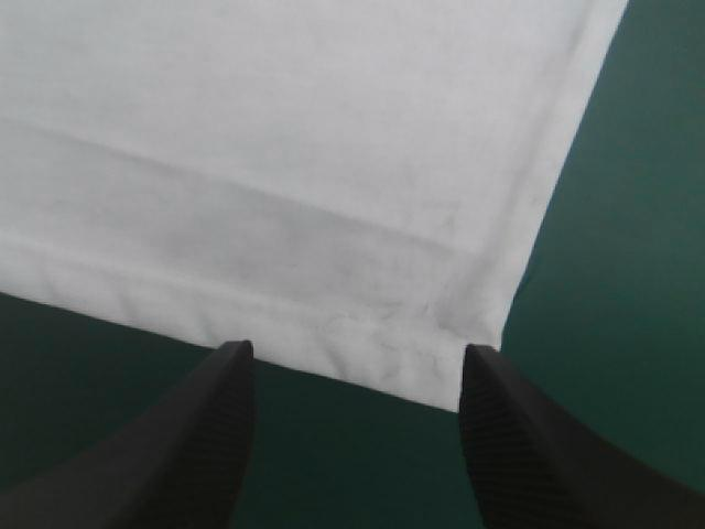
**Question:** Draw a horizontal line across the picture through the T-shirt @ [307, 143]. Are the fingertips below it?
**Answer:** yes

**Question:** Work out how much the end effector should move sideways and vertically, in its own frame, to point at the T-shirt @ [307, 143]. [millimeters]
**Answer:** left: 14 millimeters / up: 43 millimeters

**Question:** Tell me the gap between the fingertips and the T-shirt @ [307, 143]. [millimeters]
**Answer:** 72 millimeters

